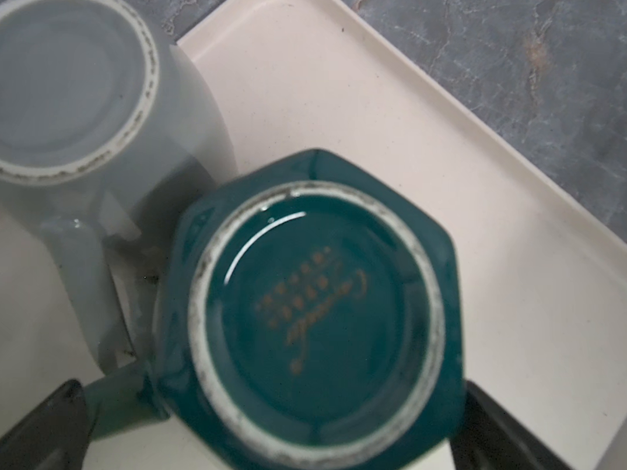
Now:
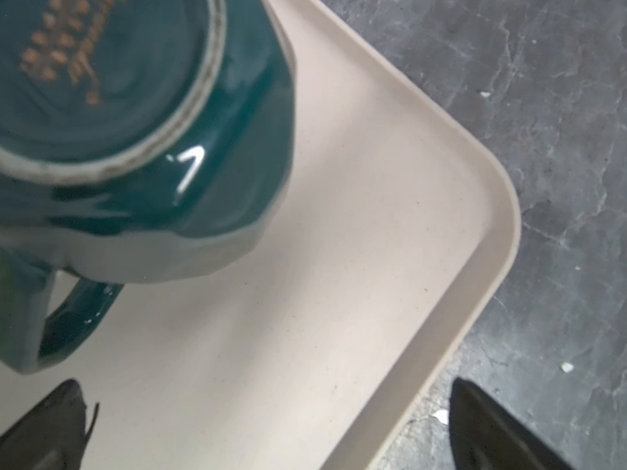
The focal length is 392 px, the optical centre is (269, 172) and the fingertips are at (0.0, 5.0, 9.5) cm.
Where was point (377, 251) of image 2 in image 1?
[552, 368]
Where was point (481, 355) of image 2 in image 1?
out of view
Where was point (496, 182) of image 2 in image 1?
out of view
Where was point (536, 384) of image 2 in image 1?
out of view
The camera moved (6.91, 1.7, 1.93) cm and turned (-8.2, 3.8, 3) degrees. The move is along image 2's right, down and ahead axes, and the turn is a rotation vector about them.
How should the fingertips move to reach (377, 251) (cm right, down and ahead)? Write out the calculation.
In image 1: (552, 368)
Lens distortion: small
With the camera's turn undone = (552, 368) rotated by (8.2, -3.8, -3) degrees = (508, 283)
Parallax in x = 508 - 377 = 131 px
Pixels from centre = 508 - 269 = 239 px
Depth = (focal length * move right - pixels from centre * move ahead) / parallax = (392 * 6.91 - 239 * 1.93) / 131 = (2708.72 - 461.27) / 131 = 2247.45 / 131 = 17.2 cm
Right of the camera ~ 4.8 cm
Down from the camera ~ 3.2 cm
Offset = (right, down, depth) - fingertips = (4.8, 3.2, 17.2) - (0.0, 5.0, 9.5) = (4.8, -1.8, 7.7) cm
If I closed now, would that point be between the fingertips? no
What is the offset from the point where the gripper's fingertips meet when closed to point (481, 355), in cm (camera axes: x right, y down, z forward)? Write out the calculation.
In image 1: out of view, so can't triangulate
Depth ~ 16.9 cm
Right of the camera ~ 9.2 cm
Down from the camera ~ 7.4 cm
Offset = (right, down, depth) - fingertips = (9.2, 7.4, 16.9) - (0.0, 5.0, 9.5) = (9.2, 2.4, 7.4) cm
If I closed now, would that point be between the fingertips? no
